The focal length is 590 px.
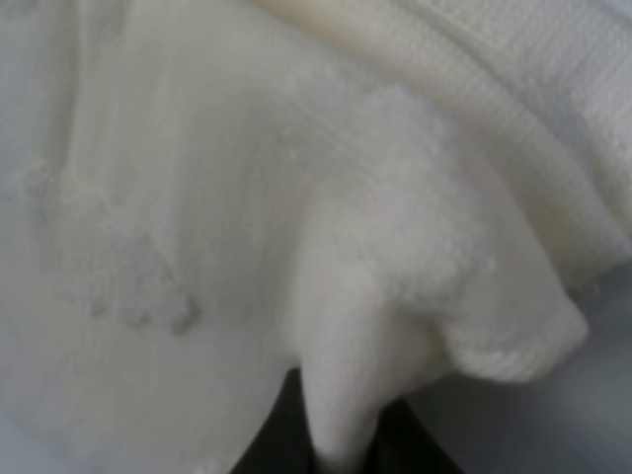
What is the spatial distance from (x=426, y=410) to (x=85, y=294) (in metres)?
0.073

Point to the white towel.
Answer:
(395,227)

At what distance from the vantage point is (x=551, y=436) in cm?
10.6

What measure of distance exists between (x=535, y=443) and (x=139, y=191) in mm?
86

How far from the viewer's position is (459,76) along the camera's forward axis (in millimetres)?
88

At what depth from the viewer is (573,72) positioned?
8.6 cm

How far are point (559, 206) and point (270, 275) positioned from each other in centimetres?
5.1

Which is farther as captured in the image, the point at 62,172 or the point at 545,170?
the point at 62,172

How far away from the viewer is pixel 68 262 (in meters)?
0.125

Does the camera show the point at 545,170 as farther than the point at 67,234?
No

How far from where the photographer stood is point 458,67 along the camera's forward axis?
88mm

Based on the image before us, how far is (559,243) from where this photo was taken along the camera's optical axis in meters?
0.091

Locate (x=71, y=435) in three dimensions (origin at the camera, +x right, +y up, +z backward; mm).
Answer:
(-38, -30, -94)

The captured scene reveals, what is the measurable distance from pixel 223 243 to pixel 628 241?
0.223 ft

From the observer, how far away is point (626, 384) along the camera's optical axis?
0.322 ft

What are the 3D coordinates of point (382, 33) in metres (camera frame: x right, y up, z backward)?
(0.011, 0.032, -0.092)

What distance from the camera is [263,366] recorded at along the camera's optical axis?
117 millimetres
